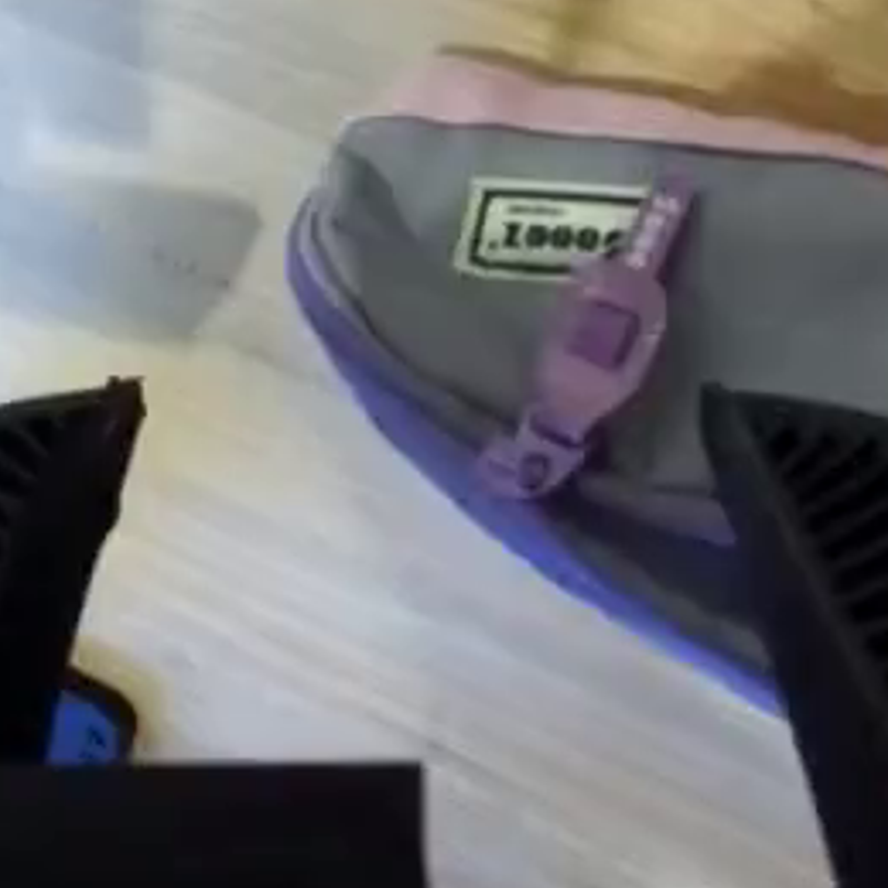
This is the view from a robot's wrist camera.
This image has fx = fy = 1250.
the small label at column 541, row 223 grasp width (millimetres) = 19
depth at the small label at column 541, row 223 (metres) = 0.24
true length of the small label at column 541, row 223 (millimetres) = 32
